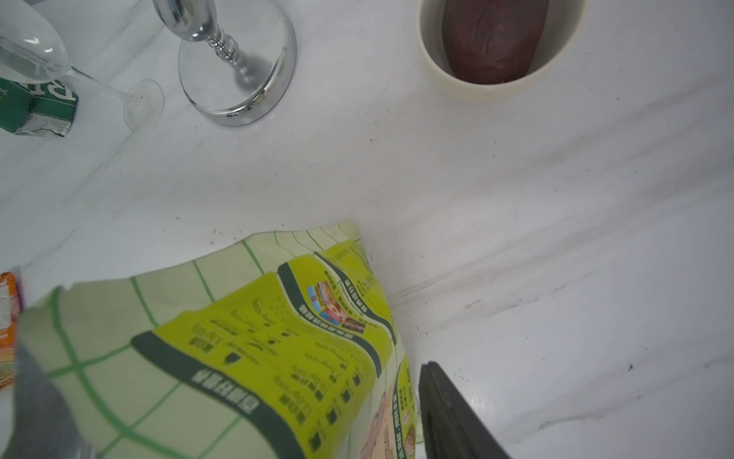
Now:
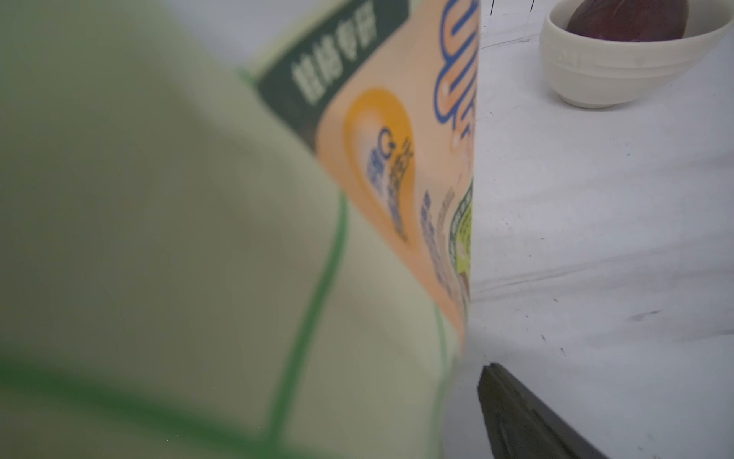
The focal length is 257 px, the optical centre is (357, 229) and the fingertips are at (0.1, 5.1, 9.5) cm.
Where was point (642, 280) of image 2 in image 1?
[476, 279]
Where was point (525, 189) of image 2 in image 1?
[413, 210]
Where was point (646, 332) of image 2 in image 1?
[470, 314]
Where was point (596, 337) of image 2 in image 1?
[444, 322]
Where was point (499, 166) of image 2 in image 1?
[394, 187]
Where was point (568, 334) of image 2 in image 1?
[430, 323]
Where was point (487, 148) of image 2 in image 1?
[385, 165]
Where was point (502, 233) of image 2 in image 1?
[396, 256]
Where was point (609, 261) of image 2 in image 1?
[460, 268]
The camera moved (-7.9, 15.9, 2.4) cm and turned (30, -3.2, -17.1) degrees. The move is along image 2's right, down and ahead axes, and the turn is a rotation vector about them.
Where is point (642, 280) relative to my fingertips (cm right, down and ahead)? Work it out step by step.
In image 1: (476, 279)
Lens distortion: small
With the camera's turn undone = (476, 279) rotated by (-30, 3.2, 17.1) degrees = (488, 512)
Parallax in y = 512 − 280 = 232 px
Pixels from centre = 512 − 229 = 283 px
Depth = (focal length × move down − pixels from centre × move ahead) ÷ parallax = (257 × 15.9 − 283 × 2.4) ÷ 232 = (4086.3 − 679.2) ÷ 232 = 3407.1 ÷ 232 = 14.7 cm
Right of the camera ≈ 16.4 cm
Down from the camera ≈ 2.7 cm
From the fingertips = (right, down, depth) − fingertips = (16.4, 2.7, 14.7) − (0.1, 5.1, 9.5) = (16.3, -2.4, 5.2) cm
Is that point where the fingertips would close? no
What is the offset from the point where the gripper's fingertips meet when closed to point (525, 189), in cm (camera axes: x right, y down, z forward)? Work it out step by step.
In image 1: (413, 210)
Lens distortion: small
With the camera's turn undone = (413, 210) rotated by (-30, 3.2, 17.1) degrees = (418, 375)
Parallax in y = 375 − 189 = 186 px
Pixels from centre = 375 − 229 = 146 px
Depth = (focal length × move down − pixels from centre × move ahead) ÷ parallax = (257 × 15.9 − 146 × 2.4) ÷ 186 = (4086.3 − 350.4) ÷ 186 = 3735.9 ÷ 186 = 20.1 cm
Right of the camera ≈ 13.2 cm
Down from the camera ≈ -2.9 cm
From the fingertips = (right, down, depth) − fingertips = (13.2, -2.9, 20.1) − (0.1, 5.1, 9.5) = (13.1, -8.0, 10.6) cm
Is that point where the fingertips would close? no
